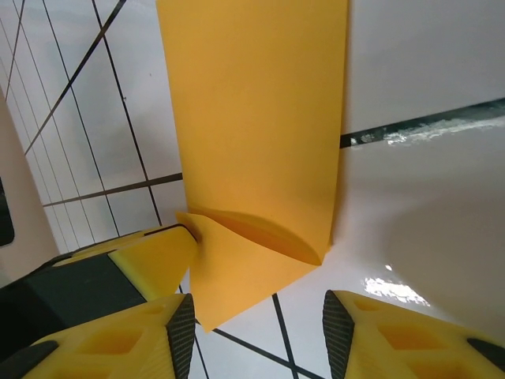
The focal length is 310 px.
If I want the jaws centered on the paper at <255, 65> vertically in the wrist view, how far up or down do I go in cm? Reply in plain English. In the eye-in-hand camera, the up/down gap between the gripper's aim and the paper at <255, 65> is 6.3 cm up.
Range to the paper at <255, 65> in cm? Reply in plain English. The paper at <255, 65> is at a depth of 11.3 cm.
